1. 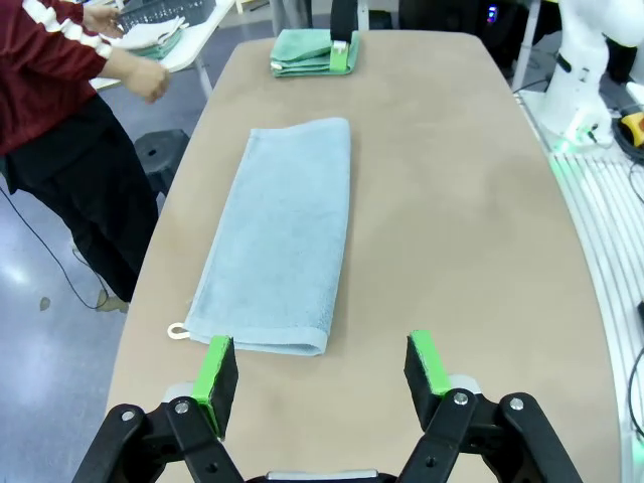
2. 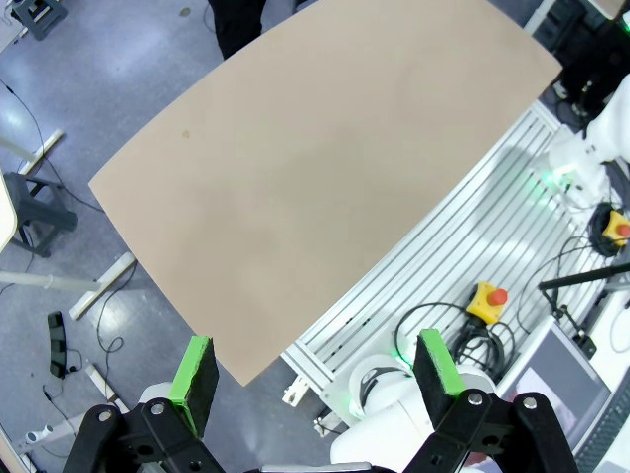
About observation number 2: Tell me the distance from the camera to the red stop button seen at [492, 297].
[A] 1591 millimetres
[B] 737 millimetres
[B]
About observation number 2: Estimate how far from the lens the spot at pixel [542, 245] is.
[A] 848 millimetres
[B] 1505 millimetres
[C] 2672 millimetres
[A]
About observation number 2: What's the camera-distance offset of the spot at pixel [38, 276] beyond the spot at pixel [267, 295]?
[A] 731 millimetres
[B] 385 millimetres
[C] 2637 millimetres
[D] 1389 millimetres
[B]
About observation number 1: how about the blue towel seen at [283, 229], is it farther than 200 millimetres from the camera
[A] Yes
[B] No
[A]
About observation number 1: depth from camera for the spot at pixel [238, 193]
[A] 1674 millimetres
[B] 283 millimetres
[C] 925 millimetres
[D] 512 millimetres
[D]
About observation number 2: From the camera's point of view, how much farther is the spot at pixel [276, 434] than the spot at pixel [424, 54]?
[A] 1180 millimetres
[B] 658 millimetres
[B]
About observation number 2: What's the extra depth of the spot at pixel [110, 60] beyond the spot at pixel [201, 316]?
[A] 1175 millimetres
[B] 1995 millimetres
[A]
